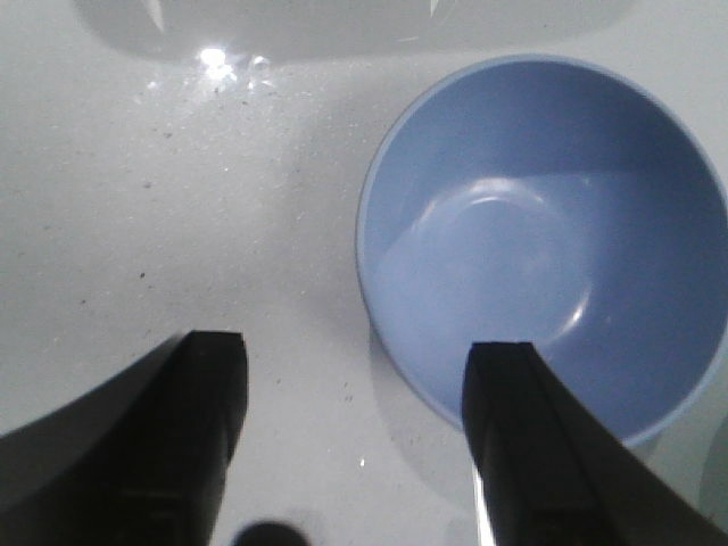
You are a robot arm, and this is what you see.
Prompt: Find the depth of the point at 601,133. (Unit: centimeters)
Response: 22.8 cm

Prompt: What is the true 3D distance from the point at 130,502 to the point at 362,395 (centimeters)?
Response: 16.4 cm

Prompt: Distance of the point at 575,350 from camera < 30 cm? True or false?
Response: True

